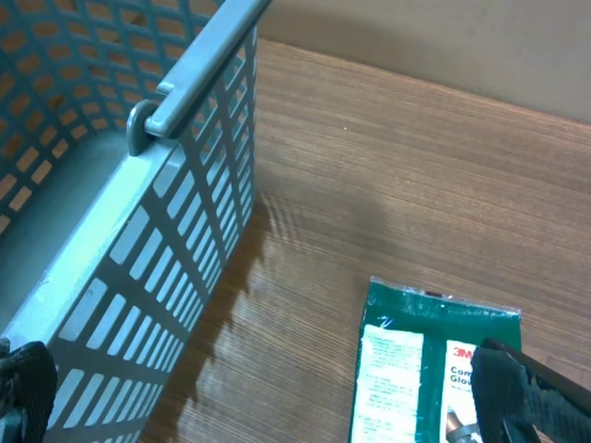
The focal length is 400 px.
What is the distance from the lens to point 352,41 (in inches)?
20.85

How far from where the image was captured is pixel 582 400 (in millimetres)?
71

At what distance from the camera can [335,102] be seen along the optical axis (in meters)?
0.518

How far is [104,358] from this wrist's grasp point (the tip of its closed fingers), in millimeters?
132

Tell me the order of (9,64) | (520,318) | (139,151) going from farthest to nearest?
(520,318) → (9,64) → (139,151)

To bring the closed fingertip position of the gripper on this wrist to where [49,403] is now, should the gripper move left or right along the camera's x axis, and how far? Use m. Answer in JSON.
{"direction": "left", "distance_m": 0.045}

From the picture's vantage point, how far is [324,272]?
412 millimetres

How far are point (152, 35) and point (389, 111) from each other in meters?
0.302

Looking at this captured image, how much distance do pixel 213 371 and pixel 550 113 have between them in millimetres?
482

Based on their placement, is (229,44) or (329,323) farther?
(329,323)

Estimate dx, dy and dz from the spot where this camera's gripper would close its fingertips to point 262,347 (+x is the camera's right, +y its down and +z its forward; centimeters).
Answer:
(-2.3, 8.6, 28.4)

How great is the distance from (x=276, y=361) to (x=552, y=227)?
1.023 feet

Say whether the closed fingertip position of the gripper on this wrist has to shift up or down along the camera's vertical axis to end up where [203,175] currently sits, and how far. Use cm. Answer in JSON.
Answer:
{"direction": "up", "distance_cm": 6.1}

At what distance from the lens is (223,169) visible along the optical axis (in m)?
0.265

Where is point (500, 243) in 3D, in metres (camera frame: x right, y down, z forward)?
(0.207, 0.022, 0.420)

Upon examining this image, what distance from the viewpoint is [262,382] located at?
1.195 feet

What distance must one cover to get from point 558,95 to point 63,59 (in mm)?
534

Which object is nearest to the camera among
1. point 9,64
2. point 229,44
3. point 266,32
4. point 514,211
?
point 229,44

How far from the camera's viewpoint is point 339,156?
1.569 ft

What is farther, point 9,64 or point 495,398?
point 9,64

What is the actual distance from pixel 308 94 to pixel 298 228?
0.645 feet

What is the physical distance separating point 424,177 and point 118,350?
0.368m

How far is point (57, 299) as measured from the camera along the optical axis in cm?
12.4

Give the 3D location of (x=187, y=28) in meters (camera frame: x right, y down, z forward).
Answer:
(-0.083, -0.148, 0.300)

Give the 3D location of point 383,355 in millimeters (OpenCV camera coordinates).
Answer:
(78, 120, 364)

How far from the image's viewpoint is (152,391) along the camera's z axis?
0.298 meters

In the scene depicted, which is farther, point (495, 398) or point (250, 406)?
point (250, 406)
